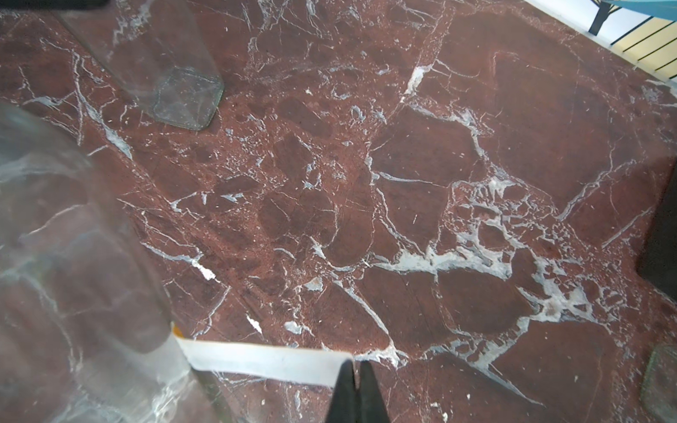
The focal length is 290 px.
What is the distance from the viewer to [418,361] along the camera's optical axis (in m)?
0.209

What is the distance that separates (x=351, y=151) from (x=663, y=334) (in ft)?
0.947

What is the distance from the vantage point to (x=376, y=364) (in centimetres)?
20.7

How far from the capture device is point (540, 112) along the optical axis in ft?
0.889

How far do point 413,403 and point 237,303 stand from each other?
143mm

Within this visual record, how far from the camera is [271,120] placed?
0.259 m

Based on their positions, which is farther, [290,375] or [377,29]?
[377,29]

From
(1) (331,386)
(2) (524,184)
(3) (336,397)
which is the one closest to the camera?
(3) (336,397)

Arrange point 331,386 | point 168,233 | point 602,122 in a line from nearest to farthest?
point 331,386 → point 168,233 → point 602,122

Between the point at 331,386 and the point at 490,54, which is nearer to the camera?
the point at 331,386

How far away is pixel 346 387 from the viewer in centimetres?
8.1

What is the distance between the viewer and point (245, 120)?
258mm

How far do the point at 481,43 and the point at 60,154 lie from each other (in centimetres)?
39.2

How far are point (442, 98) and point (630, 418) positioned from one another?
27.9cm

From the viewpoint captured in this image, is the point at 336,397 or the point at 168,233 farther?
the point at 168,233

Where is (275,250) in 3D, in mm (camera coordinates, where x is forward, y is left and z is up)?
(228, 48, -28)

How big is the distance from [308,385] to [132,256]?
0.157 m

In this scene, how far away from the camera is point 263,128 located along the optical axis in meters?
0.256

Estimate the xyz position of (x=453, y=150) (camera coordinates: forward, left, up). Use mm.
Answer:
(257, -105, 52)

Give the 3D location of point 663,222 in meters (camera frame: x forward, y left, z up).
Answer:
(0.231, -0.278, -0.009)

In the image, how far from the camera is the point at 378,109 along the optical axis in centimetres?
26.5

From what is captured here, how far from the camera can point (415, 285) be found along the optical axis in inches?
8.78

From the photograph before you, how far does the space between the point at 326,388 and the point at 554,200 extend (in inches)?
9.46
